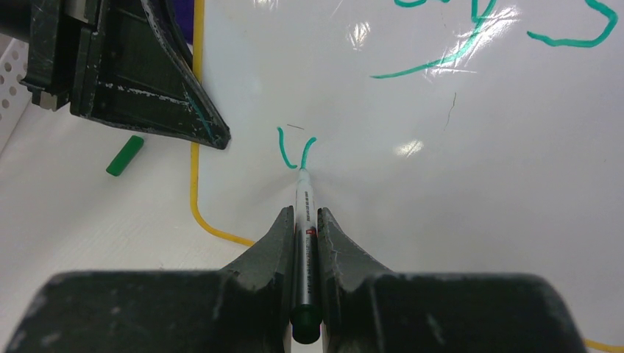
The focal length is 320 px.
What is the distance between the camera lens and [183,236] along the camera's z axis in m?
0.272

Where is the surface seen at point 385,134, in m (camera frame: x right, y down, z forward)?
(0.047, -0.027, 0.200)

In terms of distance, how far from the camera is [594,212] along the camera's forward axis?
0.194 m

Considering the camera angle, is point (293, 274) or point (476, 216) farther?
point (476, 216)

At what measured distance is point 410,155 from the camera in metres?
0.202

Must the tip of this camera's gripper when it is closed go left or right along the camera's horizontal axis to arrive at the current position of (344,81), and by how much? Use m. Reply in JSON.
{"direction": "right", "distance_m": 0.022}

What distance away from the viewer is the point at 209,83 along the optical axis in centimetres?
20.7

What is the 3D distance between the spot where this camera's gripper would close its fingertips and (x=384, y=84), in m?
0.092

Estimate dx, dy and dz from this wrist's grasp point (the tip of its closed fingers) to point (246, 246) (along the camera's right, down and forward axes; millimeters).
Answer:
(-53, 42, 122)

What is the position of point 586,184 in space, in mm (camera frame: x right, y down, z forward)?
(165, 4, 188)

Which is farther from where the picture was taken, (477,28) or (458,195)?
(458,195)

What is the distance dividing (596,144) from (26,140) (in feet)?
1.477

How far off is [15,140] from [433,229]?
1.253ft

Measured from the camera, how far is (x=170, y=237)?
0.888ft

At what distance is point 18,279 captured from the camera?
0.248 meters

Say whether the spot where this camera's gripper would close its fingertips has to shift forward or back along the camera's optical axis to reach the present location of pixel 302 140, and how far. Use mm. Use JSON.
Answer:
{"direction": "forward", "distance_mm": 63}

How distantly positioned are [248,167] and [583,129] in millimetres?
205

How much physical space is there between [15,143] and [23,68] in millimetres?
72

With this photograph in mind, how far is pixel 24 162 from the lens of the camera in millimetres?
292

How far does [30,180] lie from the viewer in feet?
0.937

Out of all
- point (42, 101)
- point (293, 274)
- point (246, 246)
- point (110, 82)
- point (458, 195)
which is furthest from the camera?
point (246, 246)

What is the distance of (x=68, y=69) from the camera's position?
16.0 centimetres

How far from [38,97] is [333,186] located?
16.9 centimetres

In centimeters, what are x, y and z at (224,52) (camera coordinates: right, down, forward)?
(-5.3, -7.7, 19.6)

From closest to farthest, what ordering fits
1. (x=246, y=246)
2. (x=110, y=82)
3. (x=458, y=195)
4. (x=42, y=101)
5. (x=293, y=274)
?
1. (x=293, y=274)
2. (x=42, y=101)
3. (x=110, y=82)
4. (x=458, y=195)
5. (x=246, y=246)

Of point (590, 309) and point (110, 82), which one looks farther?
point (590, 309)

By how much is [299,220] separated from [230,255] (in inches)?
5.57
